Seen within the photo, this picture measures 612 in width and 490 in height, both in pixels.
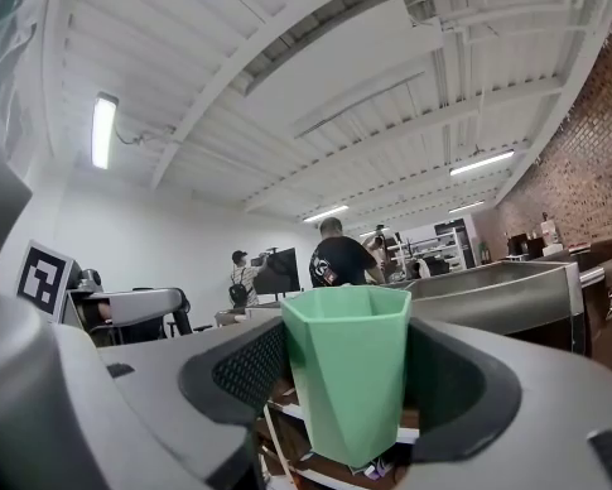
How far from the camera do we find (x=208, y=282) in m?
3.490

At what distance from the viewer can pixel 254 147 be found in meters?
2.449

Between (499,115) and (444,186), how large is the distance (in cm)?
237.5

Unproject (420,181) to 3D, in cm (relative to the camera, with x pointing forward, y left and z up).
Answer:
(345.8, -245.2, 136.0)

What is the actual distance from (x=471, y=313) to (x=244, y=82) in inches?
87.42

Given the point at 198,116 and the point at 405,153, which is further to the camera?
the point at 405,153

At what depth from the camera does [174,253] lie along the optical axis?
3.120m

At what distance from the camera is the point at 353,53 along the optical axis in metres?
0.939

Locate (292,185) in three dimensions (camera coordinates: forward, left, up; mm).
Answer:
(3289, 266, 1048)

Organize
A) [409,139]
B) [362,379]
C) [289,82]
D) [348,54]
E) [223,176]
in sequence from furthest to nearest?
[223,176], [409,139], [289,82], [348,54], [362,379]

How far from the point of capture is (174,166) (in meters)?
2.615

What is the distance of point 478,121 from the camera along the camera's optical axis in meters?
1.671

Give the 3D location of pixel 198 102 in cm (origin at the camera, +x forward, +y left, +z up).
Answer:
(152.1, 113.0, 133.4)

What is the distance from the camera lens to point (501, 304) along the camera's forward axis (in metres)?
0.180

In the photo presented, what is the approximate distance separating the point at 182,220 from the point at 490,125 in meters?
5.531

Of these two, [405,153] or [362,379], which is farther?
[405,153]

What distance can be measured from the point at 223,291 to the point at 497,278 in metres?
3.994

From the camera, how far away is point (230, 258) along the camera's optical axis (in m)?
3.886

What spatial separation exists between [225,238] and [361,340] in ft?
13.593

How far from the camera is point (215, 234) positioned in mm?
3708

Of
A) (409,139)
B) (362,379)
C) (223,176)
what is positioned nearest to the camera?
(362,379)

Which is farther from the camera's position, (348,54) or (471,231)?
(471,231)

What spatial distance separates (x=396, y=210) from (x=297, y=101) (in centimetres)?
408.2
